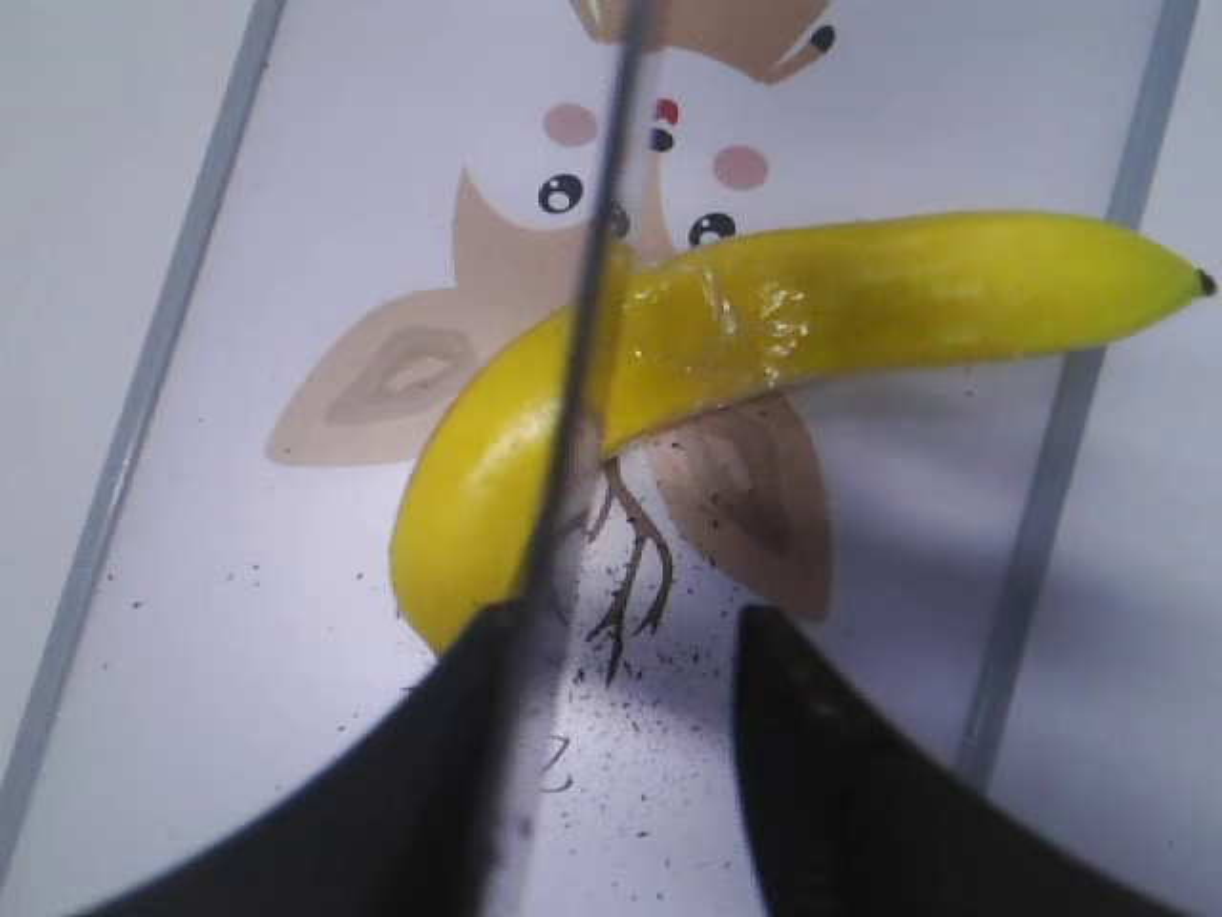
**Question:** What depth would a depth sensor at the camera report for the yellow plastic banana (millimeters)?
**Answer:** 190 millimeters

